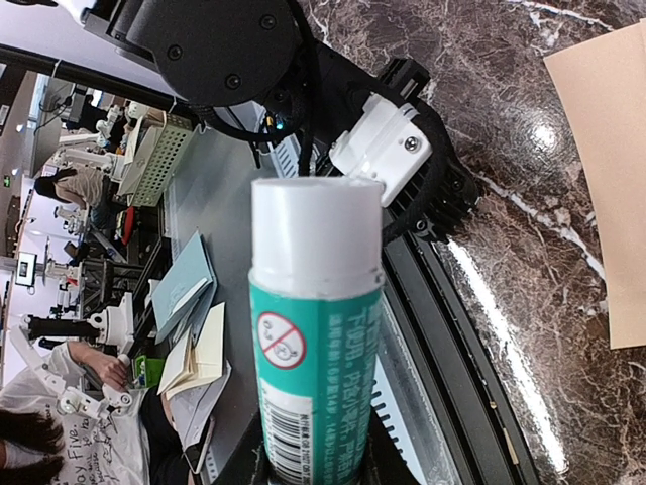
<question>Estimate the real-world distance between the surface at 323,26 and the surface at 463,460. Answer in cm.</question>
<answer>Approx. 54.3 cm</answer>
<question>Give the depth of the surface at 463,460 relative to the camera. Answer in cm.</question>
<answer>Approx. 20.7 cm</answer>
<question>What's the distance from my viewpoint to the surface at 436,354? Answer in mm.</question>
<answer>Approx. 247 mm</answer>
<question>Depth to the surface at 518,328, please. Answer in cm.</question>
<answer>Approx. 20.4 cm</answer>
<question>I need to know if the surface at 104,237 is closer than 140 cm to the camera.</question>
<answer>No</answer>
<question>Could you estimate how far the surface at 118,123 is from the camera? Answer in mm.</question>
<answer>Approx. 1036 mm</answer>
